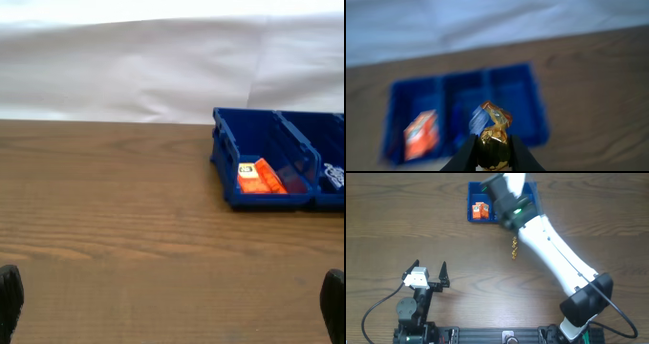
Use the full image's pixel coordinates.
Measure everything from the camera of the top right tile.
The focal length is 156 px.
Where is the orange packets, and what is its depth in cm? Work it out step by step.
Pixel: (421, 134)
Endpoints: (421, 113), (421, 156)
Apparent span = 156 - 113 = 43 px
Actual span: about 9.5 cm
Depth = focal length * actual span / apparent span = 156 * 9.5 / 43 = 34.5 cm
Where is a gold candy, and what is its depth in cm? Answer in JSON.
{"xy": [493, 138], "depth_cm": 8.0}
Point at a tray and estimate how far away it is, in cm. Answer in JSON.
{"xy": [516, 80], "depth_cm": 39.4}
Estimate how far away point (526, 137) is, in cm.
34.4
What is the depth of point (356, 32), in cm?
36.1
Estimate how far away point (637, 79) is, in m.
0.405
